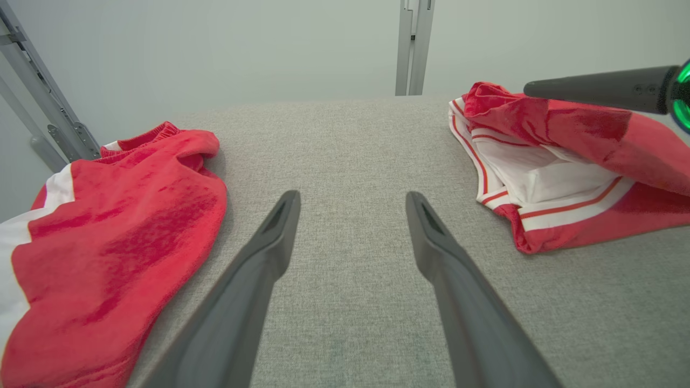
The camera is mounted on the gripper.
Input: If you measured straight from the garment located at (565, 178) to the spot at (272, 257) with a ruler, what would you get, in cm?
Output: 23.6 centimeters
Input: If you measured straight from the spot at (471, 243) to the spot at (185, 64) with a ruler, what would you get, in cm?
Output: 81.7 centimeters
Input: If you measured straight from the spot at (92, 172) to the spot at (109, 346) with a ruler, what would you get, in cm?
Output: 17.9 centimeters
Input: If you measured straight from the spot at (178, 68) to the spot at (422, 174) with a ruler, what would you get, in cm?
Output: 76.0 centimeters
Input: Estimate the camera's range to the garment located at (565, 178). Answer in cm.
Output: 20.4 centimeters
Input: Find the depth of the spot at (422, 174). Answer in cm.
Output: 26.4 centimeters
Input: Where along the depth axis is the spot at (92, 172), counting from the camera, in cm?
Output: 24.5 centimeters
Input: distance from camera to the spot at (178, 68), in cm?
Output: 70.9 centimeters
